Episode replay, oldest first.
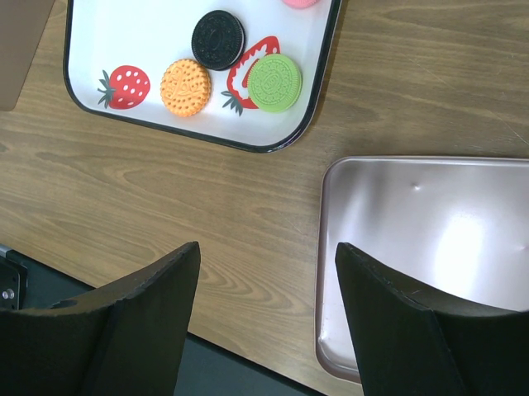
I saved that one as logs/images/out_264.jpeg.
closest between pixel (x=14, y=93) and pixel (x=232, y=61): pixel (x=232, y=61)
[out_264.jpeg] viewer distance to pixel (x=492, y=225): 22.4 cm
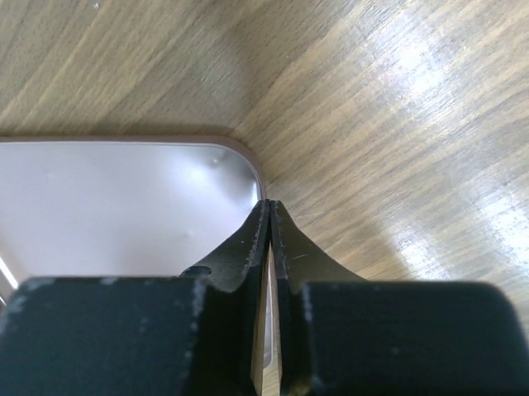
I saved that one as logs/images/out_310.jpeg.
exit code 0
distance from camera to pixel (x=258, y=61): 13.6 cm
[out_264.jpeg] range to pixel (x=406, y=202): 24.2 cm
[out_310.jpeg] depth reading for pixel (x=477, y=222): 15.5 cm
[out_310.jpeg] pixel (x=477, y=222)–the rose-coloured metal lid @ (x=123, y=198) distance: 18.0 cm
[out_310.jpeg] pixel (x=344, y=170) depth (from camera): 15.3 cm
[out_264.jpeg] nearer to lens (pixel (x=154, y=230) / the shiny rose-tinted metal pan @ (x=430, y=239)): the shiny rose-tinted metal pan @ (x=430, y=239)
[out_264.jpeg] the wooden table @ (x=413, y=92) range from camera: 23.2 cm
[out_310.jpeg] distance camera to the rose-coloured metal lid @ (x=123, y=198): 17.2 cm
